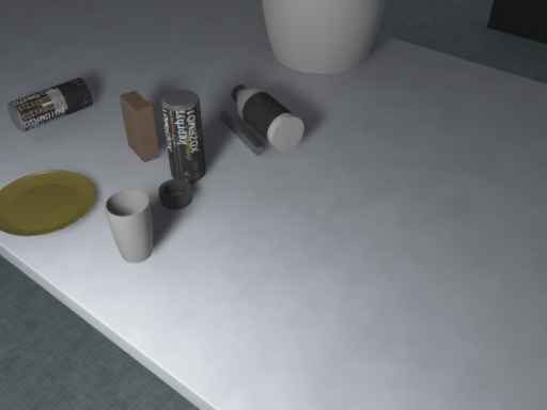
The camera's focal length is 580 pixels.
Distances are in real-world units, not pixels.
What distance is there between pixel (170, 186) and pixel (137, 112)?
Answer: ~12.0 centimetres.
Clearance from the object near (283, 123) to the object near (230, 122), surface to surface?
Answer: ~1.3 centimetres.
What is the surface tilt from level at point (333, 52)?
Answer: ~77°.
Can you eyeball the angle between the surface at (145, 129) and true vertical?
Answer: ~0°.
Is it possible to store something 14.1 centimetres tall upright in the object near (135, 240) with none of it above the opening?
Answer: No.
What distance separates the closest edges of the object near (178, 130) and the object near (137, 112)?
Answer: ~4.1 centimetres.
